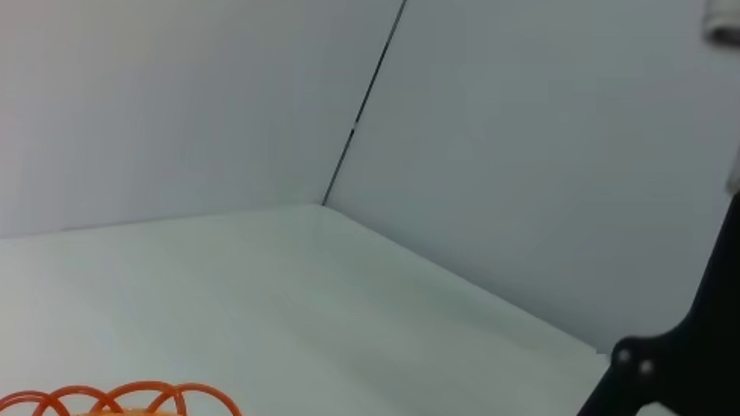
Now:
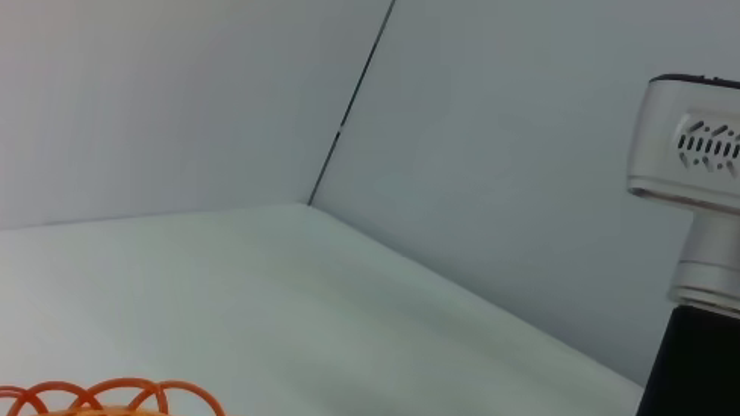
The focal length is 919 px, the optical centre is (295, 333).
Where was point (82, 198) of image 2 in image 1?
[99, 204]
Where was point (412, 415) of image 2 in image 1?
[427, 413]
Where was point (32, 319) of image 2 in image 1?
[52, 324]
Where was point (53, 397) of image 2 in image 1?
[75, 400]
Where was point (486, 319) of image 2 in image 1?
[501, 317]
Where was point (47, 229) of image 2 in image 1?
[65, 234]
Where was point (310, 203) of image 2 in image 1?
[325, 203]
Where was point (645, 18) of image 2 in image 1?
[656, 14]
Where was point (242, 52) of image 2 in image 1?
[255, 56]
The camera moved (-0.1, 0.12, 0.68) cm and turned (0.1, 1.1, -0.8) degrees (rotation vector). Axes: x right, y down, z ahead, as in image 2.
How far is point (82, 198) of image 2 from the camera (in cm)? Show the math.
Same point in image 1: (99, 204)
Lens distortion: small
Corrected for the turn = (99, 204) rotated by (-0.1, -1.1, 0.8) degrees = (82, 202)
Parallax in y = 202 − 198 = 4 px, too small to triangulate
Depth ≈ 64.4 cm
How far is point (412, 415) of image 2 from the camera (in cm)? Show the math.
Same point in image 1: (427, 413)
Lens distortion: small
Corrected for the turn = (427, 413) rotated by (-0.1, -1.1, 0.8) degrees = (408, 416)
Parallax in x = 408 − 412 = -4 px, too small to triangulate
Depth ≈ 58.6 cm
